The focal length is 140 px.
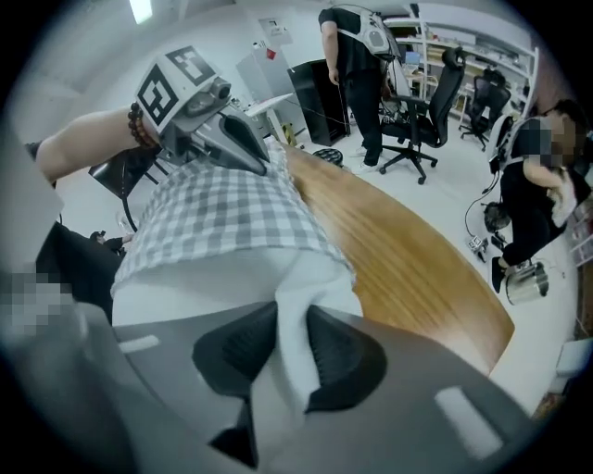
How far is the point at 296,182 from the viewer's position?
366 mm

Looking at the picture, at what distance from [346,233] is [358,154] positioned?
1.493 m

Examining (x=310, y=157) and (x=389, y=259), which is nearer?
(x=389, y=259)

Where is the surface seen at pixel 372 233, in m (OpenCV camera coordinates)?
(0.130, 0.002, 0.230)

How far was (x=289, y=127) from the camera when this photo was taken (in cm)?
154.4

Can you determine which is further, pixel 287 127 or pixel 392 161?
pixel 287 127

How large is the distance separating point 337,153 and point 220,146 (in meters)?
1.301

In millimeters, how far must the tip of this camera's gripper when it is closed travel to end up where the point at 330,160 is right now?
1302

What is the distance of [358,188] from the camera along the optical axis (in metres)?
0.286

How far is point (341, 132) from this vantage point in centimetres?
155.8

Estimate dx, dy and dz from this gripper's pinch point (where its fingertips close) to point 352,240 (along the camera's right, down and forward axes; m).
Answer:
(0.104, -0.040, 0.132)

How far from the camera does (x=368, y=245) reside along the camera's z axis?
0.223 metres

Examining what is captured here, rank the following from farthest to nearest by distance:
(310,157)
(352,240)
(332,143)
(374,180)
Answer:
(332,143) → (374,180) → (310,157) → (352,240)

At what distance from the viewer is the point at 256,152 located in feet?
0.641

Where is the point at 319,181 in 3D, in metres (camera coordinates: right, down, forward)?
(0.055, -0.126, 0.337)

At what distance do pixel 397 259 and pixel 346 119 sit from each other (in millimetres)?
1936

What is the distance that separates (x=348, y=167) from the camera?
4.330ft

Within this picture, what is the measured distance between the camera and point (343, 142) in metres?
1.574

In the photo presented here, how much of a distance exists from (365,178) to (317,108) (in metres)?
0.930

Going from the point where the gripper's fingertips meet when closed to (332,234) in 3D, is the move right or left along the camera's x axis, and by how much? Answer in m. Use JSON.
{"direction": "right", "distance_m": 0.072}

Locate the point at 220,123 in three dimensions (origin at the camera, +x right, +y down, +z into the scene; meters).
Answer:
(-0.101, -0.144, 0.146)

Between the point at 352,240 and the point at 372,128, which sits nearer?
the point at 352,240

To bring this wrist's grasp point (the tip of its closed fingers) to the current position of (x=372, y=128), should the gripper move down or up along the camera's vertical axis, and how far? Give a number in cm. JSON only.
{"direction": "up", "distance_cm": 86.7}

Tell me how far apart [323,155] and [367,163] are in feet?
1.369

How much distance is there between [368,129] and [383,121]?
169 mm

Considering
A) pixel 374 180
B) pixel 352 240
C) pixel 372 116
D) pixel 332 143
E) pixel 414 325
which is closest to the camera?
pixel 414 325

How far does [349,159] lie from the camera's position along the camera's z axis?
1.373 m
